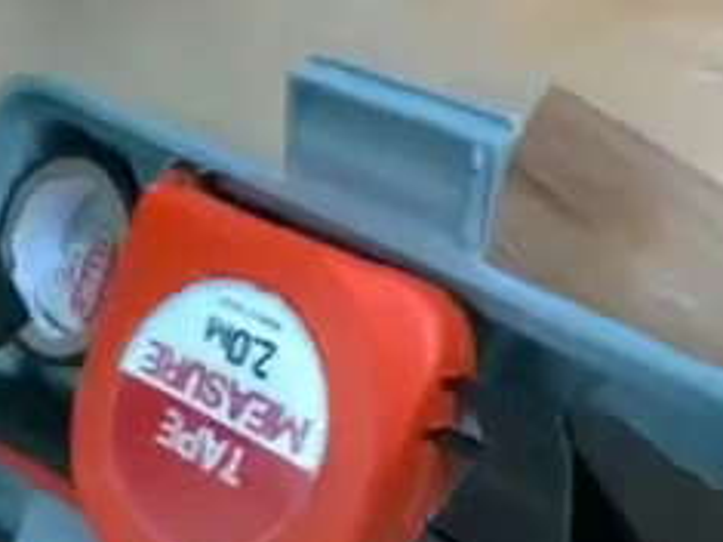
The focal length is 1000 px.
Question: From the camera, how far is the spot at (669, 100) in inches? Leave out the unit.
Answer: 6.0

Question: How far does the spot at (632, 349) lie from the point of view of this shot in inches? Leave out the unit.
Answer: 5.2

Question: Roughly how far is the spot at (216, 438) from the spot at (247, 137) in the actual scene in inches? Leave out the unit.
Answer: 3.1

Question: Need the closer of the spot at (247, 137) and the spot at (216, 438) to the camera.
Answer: spot at (216, 438)

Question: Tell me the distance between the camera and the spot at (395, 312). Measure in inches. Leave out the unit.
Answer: 5.4

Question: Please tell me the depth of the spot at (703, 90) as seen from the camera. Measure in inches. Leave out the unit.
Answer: 5.9

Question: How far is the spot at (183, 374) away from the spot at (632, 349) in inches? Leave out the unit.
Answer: 2.6

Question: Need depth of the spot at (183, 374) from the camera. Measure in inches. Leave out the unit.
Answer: 6.0

